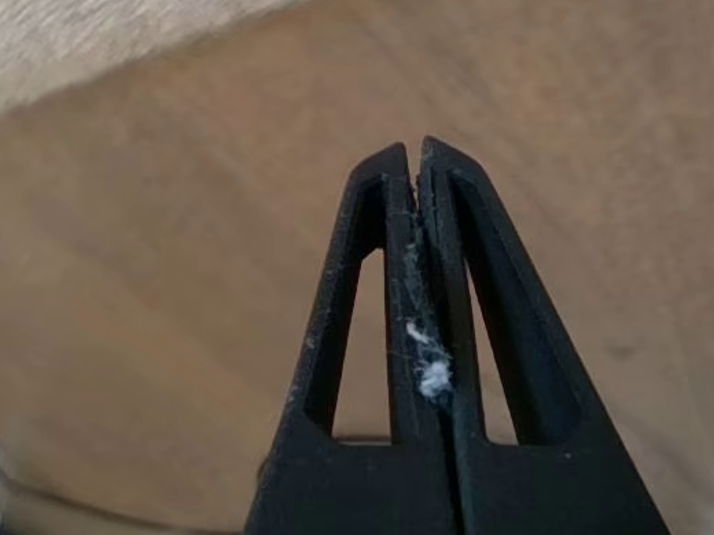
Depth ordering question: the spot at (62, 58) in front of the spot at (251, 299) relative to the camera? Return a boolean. True
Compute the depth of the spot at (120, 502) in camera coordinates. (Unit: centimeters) About 86.9 cm.
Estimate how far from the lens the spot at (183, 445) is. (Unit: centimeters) About 71.9 cm.
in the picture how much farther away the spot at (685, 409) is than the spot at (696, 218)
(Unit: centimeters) About 16.5 cm.
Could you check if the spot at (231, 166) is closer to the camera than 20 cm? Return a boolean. False
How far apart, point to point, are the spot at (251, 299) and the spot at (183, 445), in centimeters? About 26.7 cm.
